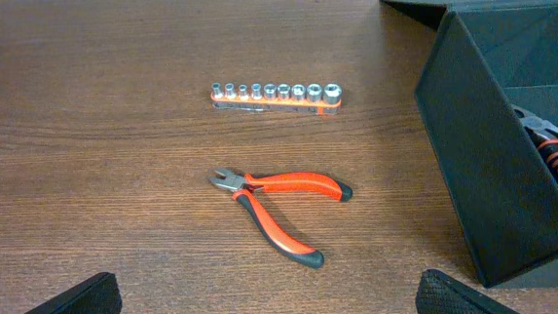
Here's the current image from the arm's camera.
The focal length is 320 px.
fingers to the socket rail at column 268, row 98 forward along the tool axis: 0.22 m.
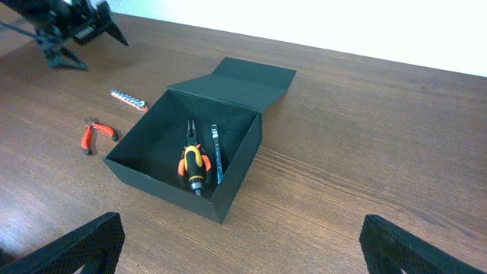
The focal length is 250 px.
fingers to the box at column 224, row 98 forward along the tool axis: 0.37 m.
